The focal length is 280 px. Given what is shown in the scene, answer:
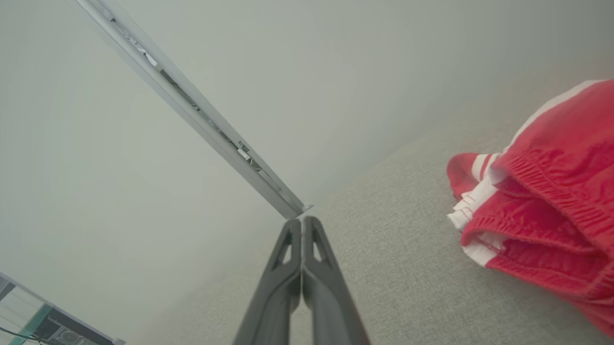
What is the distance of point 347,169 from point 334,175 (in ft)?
0.126

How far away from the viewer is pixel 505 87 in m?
0.395

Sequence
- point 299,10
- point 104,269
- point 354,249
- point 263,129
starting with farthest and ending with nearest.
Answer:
1. point 104,269
2. point 263,129
3. point 299,10
4. point 354,249

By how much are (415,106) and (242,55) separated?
0.404 m

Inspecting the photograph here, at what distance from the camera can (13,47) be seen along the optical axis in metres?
0.593

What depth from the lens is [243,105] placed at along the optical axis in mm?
666

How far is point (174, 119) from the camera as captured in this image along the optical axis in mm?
672

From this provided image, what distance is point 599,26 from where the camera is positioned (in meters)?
0.559

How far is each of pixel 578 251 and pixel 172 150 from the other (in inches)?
29.60

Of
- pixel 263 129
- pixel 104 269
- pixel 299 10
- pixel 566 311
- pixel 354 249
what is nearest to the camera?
pixel 566 311

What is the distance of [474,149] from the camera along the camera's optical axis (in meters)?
0.323

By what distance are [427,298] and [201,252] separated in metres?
0.784

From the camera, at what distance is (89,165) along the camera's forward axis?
725 millimetres

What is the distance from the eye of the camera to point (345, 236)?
35.1cm

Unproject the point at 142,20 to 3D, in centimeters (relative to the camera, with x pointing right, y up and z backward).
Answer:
(-35.0, 32.4, -57.9)

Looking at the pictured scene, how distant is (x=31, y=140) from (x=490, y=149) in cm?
100.7

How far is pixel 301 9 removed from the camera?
57.1 cm

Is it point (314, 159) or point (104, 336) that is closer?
point (314, 159)

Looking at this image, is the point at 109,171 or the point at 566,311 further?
the point at 109,171

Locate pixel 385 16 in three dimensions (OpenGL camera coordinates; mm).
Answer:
(156, 314, -572)

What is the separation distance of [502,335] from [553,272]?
0.051 meters

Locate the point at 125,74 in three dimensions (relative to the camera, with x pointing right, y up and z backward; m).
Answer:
(-0.418, 0.225, -0.625)

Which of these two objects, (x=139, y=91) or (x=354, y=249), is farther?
(x=139, y=91)
